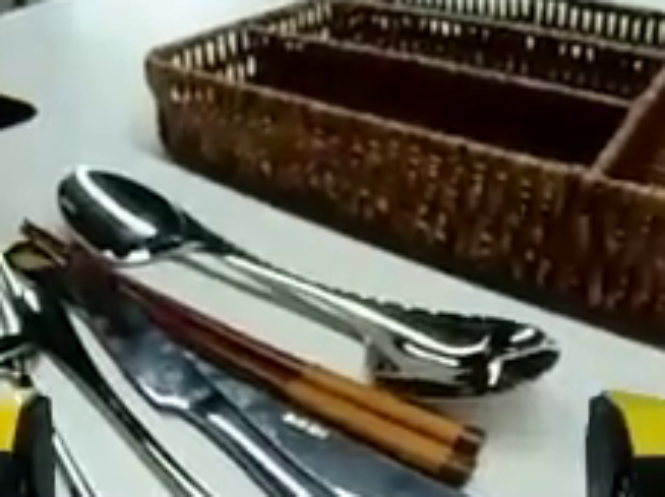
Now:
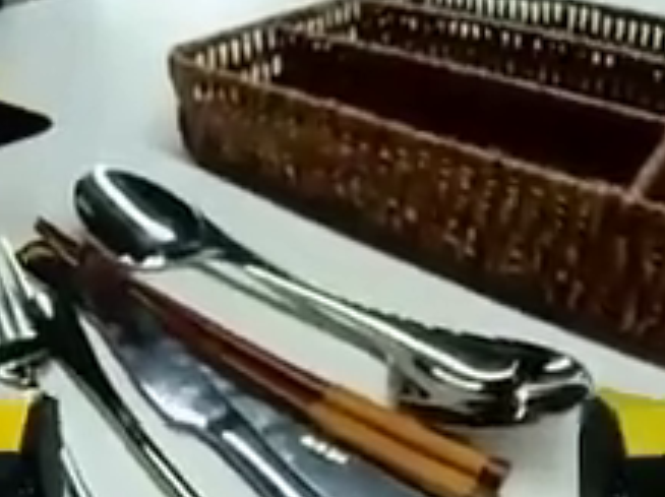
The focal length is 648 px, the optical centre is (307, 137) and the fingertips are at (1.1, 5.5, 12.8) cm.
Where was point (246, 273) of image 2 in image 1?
[226, 264]
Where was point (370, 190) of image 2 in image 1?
[343, 182]
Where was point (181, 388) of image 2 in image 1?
[166, 374]
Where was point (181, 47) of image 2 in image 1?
[158, 50]
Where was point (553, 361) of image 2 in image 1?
[520, 332]
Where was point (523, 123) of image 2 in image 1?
[491, 112]
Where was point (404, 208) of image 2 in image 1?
[376, 198]
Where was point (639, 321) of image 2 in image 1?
[606, 295]
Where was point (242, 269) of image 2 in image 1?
[222, 260]
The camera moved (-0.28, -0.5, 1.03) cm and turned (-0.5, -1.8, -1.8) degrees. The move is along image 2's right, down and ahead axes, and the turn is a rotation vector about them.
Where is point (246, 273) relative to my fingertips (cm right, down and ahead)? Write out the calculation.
Same point in image 1: (226, 264)
Lens distortion: small
Without the rotation = (226, 264) rotated by (0.5, 1.8, 1.8) degrees = (243, 255)
Disparity in y = 255 − 273 = -18 px
Pixels from centre = 255 − 137 = 118 px
Depth = (focal length × move down − pixels from centre × move ahead) ÷ disparity = (648 × (-0.5) − 118 × 1.03) ÷ (-18) = (-324 − 121.54) ÷ (-18) = -445.54 ÷ (-18) = 24.8 cm
Right of the camera = (x − centre x) × depth ÷ focal length = (246 − 307) × 24.8 ÷ 648 = -2.3 cm
Down from the camera = (y − centre y) × depth ÷ focal length = (273 − 137) × 24.8 ÷ 648 = 5.2 cm
From the fingertips = (right, down, depth) − fingertips = (-2.3, 5.2, 24.8) − (1.1, 5.5, 12.8) = (-3.4, -0.3, 12.0) cm
Would the fingertips close on that exact spot? no
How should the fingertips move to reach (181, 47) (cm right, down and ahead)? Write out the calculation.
Same point in image 1: (158, 50)
Lens distortion: small
Without the rotation = (158, 50) rotated by (0.5, 1.8, 1.8) degrees = (182, 41)
Disparity in y = 41 − 47 = -6 px, too small to triangulate
Estimated depth ≈ 35.4 cm
Right of the camera = (x − centre x) × depth ÷ focal length = (181 − 307) × 35.4 ÷ 648 = -6.9 cm
Down from the camera = (y − centre y) × depth ÷ focal length = (47 − 137) × 35.4 ÷ 648 = -4.9 cm
From the fingertips = (right, down, depth) − fingertips = (-6.9, -4.9, 35.4) − (1.1, 5.5, 12.8) = (-8.0, -10.4, 22.6) cm
Would the fingertips close on that exact spot? no
